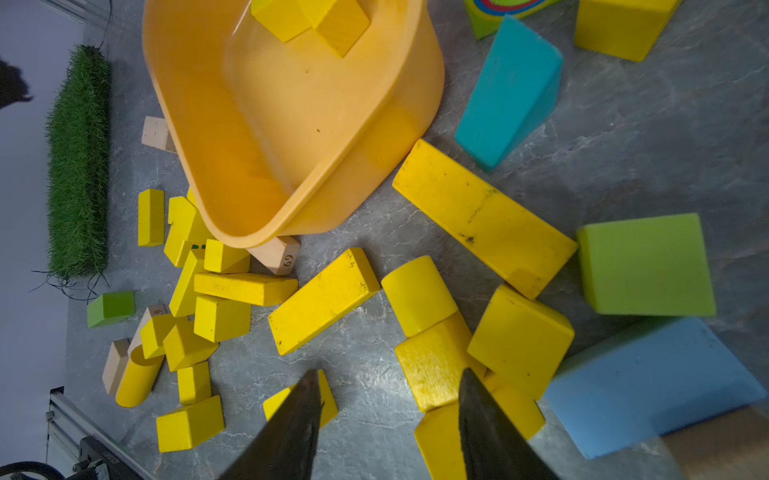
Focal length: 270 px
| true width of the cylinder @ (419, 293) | 2.9 cm. |
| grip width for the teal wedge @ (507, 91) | 3.6 cm. |
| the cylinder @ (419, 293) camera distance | 13.2 cm. |
